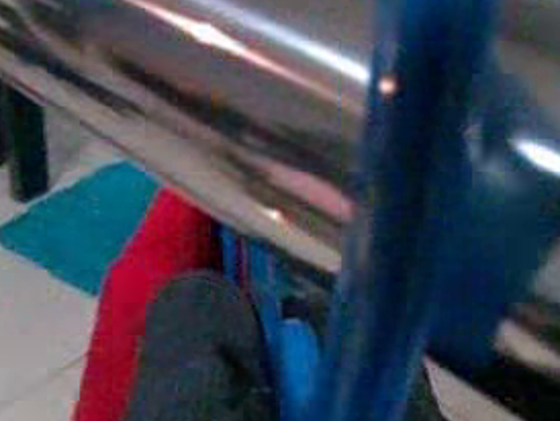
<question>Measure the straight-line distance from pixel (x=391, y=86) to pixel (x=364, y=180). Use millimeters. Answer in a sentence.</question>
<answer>They're about 7 mm apart.</answer>
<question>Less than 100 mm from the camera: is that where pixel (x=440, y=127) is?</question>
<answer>yes</answer>
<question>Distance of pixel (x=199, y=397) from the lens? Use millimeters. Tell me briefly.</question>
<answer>Around 65 mm.</answer>
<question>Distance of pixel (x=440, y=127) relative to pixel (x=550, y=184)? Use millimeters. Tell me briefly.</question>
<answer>Somewhere around 8 mm.</answer>
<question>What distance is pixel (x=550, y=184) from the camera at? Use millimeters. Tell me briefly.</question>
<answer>Close to 56 mm.</answer>
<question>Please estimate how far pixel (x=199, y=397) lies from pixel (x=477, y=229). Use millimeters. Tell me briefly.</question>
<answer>Around 26 mm.</answer>
